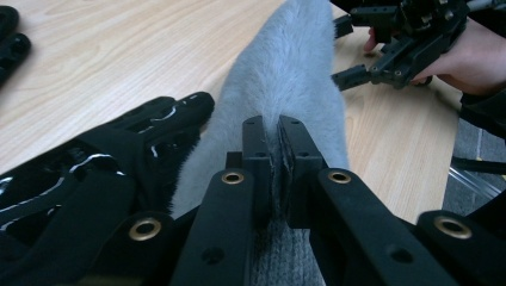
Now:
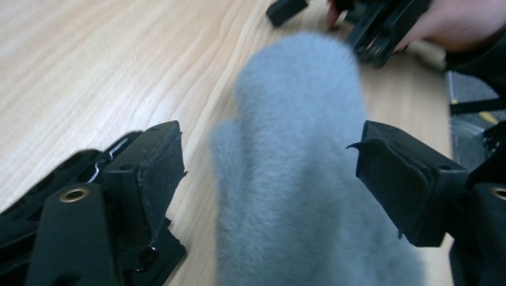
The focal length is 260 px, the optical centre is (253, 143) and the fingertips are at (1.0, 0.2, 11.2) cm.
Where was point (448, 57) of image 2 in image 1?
[463, 99]
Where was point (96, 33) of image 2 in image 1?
[184, 18]
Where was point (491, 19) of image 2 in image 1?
[499, 70]
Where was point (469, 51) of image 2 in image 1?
[480, 95]
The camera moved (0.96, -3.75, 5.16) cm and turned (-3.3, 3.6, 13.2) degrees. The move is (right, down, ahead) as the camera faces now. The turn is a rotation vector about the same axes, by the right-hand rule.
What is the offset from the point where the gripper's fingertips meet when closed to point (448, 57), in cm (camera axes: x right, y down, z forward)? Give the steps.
Match in image 1: (463, 99)
Lens distortion: small
With the camera's turn undone = (463, 99) rotated by (3.3, -3.6, -13.2) degrees = (424, 42)
Parallax in x = 424 − 448 = -24 px
Pixels from centre = 424 − 253 = 171 px
Depth = (focal length × move right − pixels from centre × move ahead) ÷ parallax = (260 × 0.96 − 171 × 5.16) ÷ (-24) = (249.6 − 882.36) ÷ (-24) = -632.76 ÷ (-24) = 26.4 cm
Right of the camera ≈ 20.1 cm
Down from the camera ≈ -8.8 cm
Offset = (right, down, depth) − fingertips = (20.1, -8.8, 26.4) − (1.0, 0.2, 11.2) = (19.1, -9.0, 15.2) cm
Between the fingers? no
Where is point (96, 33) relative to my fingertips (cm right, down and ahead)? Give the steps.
Match in image 1: (184, 18)
Lens distortion: small
With the camera's turn undone = (184, 18) rotated by (3.3, -3.6, -13.2) degrees = (134, 18)
Parallax in x = 134 − 96 = 38 px
Pixels from centre = 134 − 253 = -119 px
Depth = (focal length × move right − pixels from centre × move ahead) ÷ parallax = (260 × 0.96 − (-119) × 5.16) ÷ 38 = (249.6 − (-614.04)) ÷ 38 = 863.64 ÷ 38 = 22.7 cm
Right of the camera ≈ -13.9 cm
Down from the camera ≈ -9.7 cm
Offset = (right, down, depth) − fingertips = (-13.9, -9.7, 22.7) − (1.0, 0.2, 11.2) = (-14.9, -9.9, 11.5) cm
Between the fingers? no
